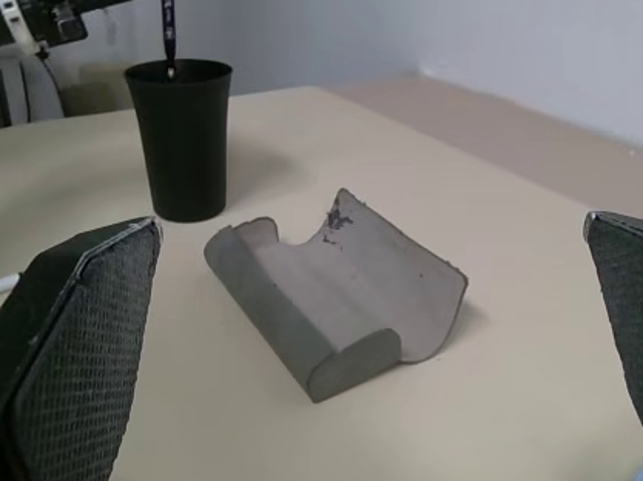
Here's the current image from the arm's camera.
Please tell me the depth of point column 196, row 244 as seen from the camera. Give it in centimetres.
45.4cm

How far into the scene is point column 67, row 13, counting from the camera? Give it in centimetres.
38.8cm

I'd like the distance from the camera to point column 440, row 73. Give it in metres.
0.884m

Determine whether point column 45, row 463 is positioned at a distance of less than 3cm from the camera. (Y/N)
N

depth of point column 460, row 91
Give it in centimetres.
83.5cm

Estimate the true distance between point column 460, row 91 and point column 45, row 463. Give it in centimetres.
83.5cm

